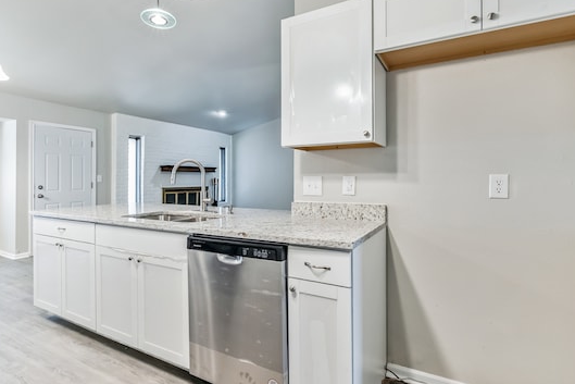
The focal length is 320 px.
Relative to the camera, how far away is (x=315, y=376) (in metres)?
1.42

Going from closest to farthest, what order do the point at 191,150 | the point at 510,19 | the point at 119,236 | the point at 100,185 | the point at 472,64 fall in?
the point at 510,19, the point at 472,64, the point at 119,236, the point at 100,185, the point at 191,150

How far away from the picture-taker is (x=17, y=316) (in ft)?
8.97

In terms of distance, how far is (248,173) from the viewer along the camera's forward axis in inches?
336

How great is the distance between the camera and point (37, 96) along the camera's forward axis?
187 inches

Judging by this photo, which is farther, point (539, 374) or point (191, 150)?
point (191, 150)

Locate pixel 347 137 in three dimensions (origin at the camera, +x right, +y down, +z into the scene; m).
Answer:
(0.33, -0.30, 1.70)

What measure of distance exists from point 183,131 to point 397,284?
6.22 metres

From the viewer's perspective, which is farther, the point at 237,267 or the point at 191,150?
the point at 191,150

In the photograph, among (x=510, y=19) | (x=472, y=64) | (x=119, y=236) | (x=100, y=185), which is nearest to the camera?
(x=510, y=19)

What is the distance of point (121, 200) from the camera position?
19.2 feet

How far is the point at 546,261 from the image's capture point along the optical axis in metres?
1.51

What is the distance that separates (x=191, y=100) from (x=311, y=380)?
512 cm

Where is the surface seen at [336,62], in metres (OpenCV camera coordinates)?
(0.27, -0.72, 1.72)

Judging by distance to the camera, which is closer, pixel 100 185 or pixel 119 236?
pixel 119 236

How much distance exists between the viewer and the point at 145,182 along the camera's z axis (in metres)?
6.18

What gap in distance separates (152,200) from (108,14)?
3768mm

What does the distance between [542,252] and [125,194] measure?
6.11m

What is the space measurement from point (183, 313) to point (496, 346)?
5.48 ft

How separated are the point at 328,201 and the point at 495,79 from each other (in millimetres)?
1134

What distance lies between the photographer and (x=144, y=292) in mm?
1948

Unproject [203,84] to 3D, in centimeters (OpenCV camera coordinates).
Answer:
(-131, -170, 493)

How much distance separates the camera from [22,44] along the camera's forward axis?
3.58m
